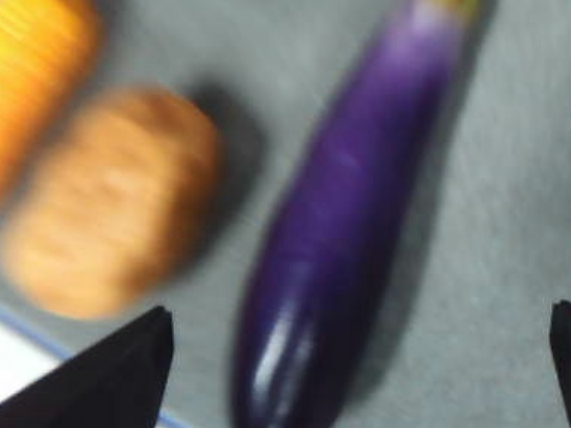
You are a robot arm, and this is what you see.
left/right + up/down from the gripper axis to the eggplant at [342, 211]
Left 0.007 meters and down 0.027 meters

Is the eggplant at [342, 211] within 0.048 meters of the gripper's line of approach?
Yes

